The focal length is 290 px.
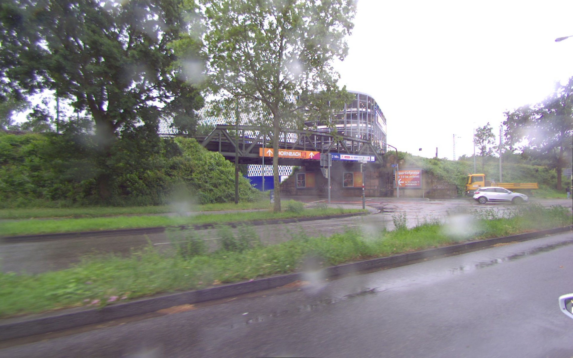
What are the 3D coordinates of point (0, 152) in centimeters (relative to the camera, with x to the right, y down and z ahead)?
(-2130, -205, 2169)

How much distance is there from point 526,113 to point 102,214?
72894 millimetres

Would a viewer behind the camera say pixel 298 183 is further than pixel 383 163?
Yes

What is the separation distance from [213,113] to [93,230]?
1114 centimetres

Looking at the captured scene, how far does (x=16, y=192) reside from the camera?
19.2m

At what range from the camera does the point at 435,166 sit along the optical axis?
4486cm

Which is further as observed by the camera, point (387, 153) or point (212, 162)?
point (387, 153)

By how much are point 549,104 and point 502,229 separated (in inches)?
2551

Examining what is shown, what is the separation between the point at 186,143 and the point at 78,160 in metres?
11.7

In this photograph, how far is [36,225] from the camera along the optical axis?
9422mm

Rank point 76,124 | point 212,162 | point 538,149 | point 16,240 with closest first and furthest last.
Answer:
1. point 16,240
2. point 76,124
3. point 212,162
4. point 538,149

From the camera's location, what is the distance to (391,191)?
45.4 meters

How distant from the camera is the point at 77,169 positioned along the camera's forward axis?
18614 mm

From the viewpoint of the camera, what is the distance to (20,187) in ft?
64.0

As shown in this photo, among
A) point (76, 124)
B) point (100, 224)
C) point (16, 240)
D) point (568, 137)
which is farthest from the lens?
point (568, 137)

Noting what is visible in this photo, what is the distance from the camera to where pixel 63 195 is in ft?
65.9

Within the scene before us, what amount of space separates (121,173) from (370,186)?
3525 centimetres

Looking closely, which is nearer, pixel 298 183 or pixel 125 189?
pixel 125 189

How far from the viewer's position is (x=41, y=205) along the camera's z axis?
60.3 ft

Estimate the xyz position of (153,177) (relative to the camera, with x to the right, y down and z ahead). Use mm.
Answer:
(-11074, -273, 24076)

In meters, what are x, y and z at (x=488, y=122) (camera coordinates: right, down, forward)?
(34.42, -9.79, 50.72)

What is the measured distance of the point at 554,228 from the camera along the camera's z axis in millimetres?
9331

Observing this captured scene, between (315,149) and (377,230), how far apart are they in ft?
111
